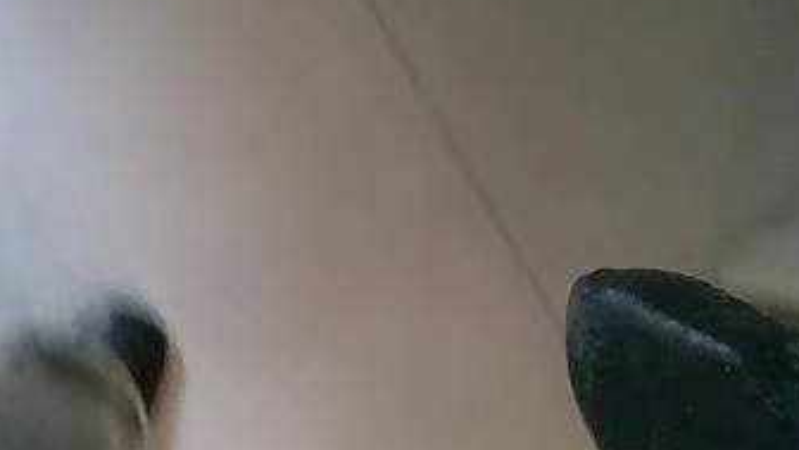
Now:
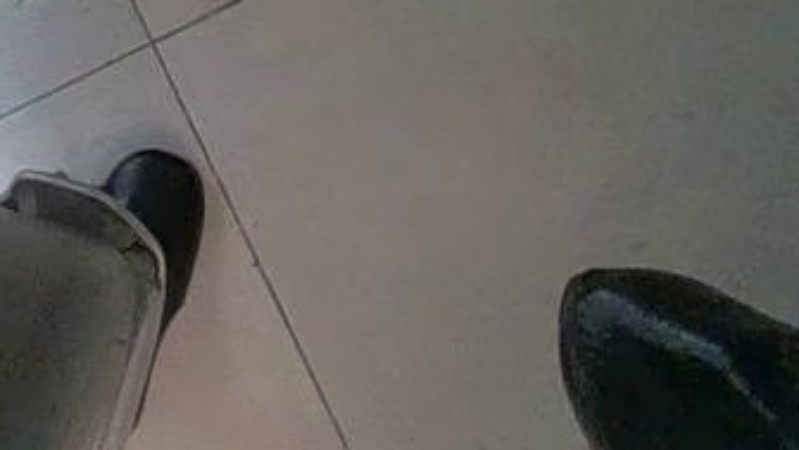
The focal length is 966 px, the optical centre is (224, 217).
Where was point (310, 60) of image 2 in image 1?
out of view
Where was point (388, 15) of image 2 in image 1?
out of view
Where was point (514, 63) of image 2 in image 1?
out of view
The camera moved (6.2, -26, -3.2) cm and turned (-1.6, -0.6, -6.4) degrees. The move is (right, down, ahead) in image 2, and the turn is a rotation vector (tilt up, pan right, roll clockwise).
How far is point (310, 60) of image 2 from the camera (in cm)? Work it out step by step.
In image 1: out of view, so can't triangulate
Depth ≈ 60.2 cm
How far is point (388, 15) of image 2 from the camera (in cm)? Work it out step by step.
In image 1: out of view, so can't triangulate
Depth ≈ 59.6 cm
